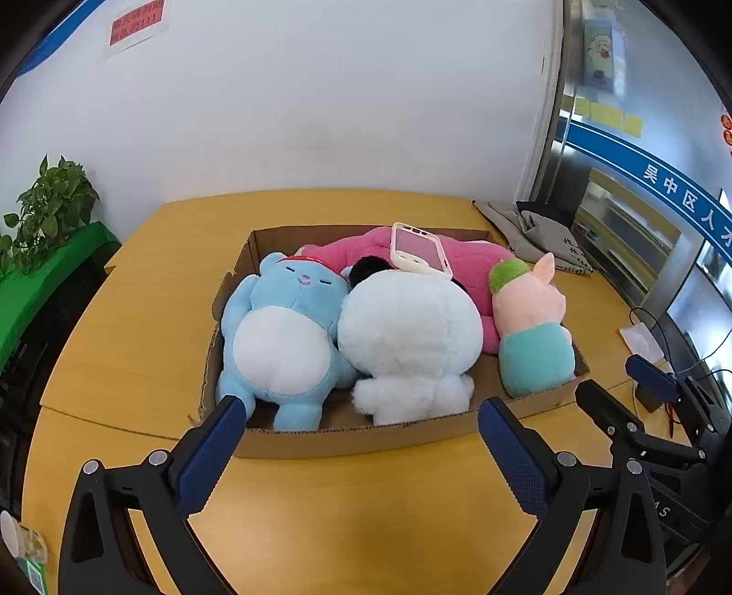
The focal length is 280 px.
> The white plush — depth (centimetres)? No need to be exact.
Approximately 25 cm.
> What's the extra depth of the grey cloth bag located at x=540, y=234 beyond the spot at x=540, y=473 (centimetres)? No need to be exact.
Approximately 55 cm.
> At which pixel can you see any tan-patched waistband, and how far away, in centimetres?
Not in the image.
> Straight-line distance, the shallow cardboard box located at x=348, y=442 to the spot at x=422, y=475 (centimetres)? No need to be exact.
Approximately 10 cm.
